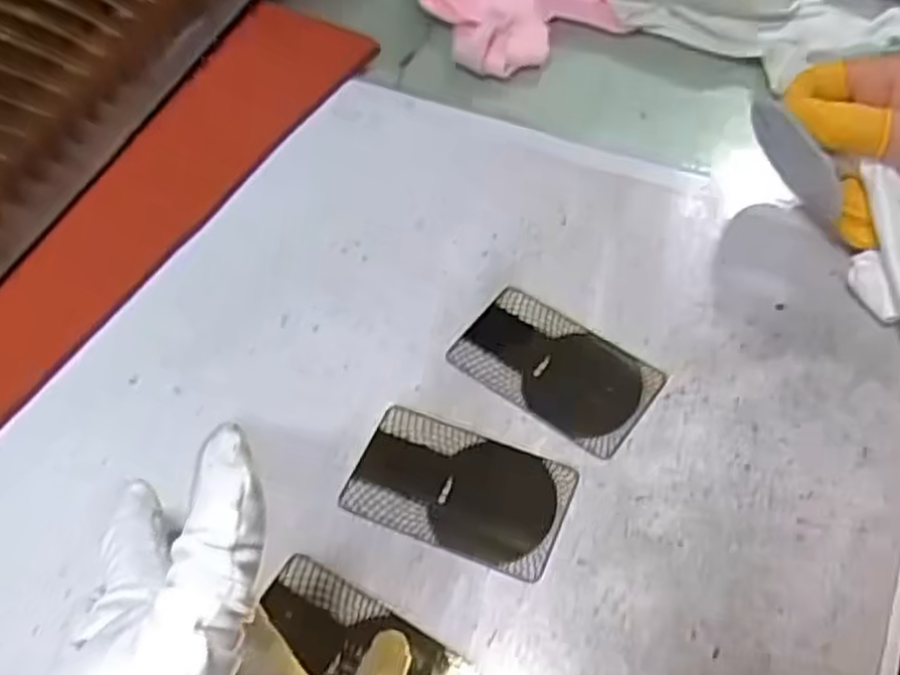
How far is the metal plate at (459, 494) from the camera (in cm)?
31.7
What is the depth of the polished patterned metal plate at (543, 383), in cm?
34.4
